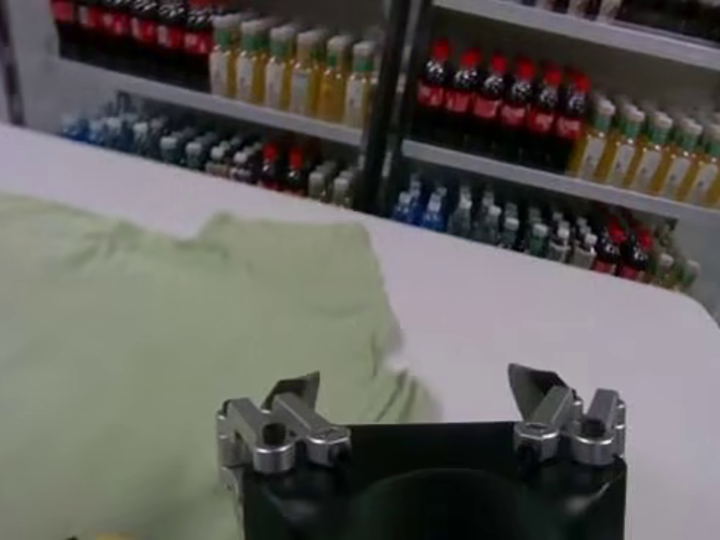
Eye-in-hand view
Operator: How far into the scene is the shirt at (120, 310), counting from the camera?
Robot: 0.378 metres.
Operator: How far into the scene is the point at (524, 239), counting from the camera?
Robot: 1.301 metres.
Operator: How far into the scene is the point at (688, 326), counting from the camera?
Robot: 0.475 metres.
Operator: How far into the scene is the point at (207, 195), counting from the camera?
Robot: 0.575 metres.
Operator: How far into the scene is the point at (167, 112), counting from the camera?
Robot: 1.571 metres.
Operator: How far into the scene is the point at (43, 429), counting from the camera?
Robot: 0.282 metres.
